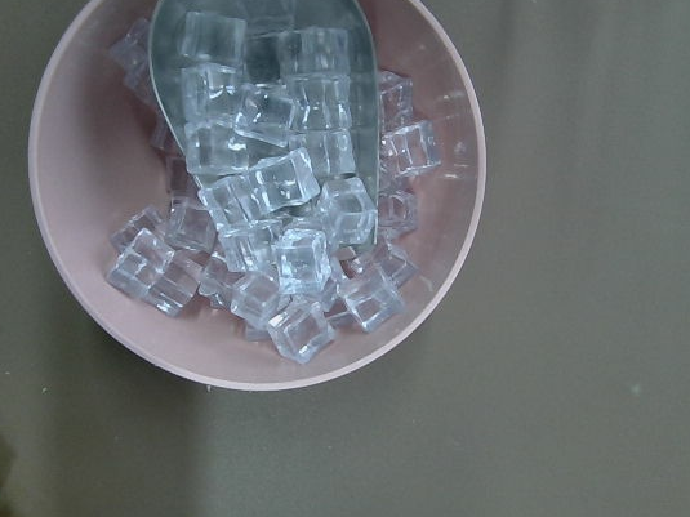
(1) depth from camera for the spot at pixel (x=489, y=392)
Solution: It's roughly 377 mm from the lens.
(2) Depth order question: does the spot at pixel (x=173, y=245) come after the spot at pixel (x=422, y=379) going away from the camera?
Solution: No
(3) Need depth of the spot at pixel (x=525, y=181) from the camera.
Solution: It's 367 mm away.
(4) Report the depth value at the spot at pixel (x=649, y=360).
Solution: Roughly 383 mm.
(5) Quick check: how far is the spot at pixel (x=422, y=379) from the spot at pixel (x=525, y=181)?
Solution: About 138 mm.
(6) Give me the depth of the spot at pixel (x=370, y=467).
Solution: Looks like 376 mm.
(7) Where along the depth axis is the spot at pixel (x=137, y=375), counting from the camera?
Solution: Close to 360 mm.
